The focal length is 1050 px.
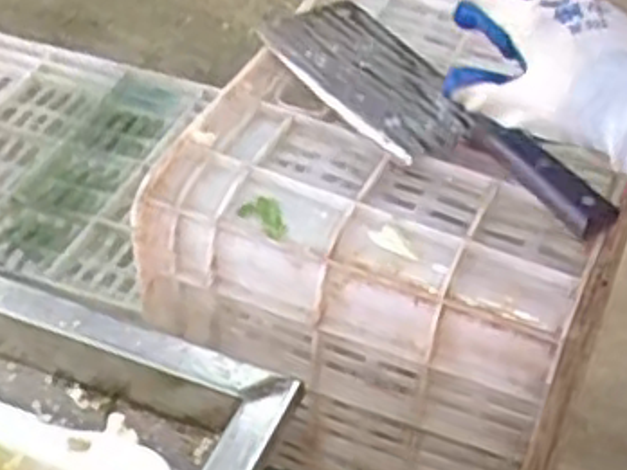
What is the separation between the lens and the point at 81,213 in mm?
841

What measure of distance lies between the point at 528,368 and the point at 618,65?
173mm

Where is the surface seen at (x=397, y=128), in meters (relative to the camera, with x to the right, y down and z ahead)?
(0.052, -0.065, 0.645)

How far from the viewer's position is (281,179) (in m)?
0.634

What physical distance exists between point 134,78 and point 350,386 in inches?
15.98

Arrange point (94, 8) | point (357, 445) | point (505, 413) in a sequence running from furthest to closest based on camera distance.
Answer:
point (94, 8)
point (357, 445)
point (505, 413)

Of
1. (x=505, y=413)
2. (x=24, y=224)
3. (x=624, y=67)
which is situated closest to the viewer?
(x=624, y=67)

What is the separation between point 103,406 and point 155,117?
1.117 ft

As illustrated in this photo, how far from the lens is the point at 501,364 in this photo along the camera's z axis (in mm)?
588

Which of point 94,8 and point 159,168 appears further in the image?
point 94,8

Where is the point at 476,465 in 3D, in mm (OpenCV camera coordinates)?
(103, 147, 657)

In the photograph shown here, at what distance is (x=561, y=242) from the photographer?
0.596 metres

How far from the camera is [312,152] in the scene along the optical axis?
661 millimetres

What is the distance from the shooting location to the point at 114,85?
0.938 meters

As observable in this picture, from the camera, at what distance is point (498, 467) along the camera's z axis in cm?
65.1

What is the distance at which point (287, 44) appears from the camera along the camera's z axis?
2.306 ft

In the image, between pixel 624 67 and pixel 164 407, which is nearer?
pixel 624 67

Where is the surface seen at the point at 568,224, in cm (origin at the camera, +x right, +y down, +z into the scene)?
(14.7, -0.6, 59.8)

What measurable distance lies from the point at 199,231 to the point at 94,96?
0.353 meters

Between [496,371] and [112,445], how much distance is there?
0.216 m

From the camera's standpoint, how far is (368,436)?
2.237 ft

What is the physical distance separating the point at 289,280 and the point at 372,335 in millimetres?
59
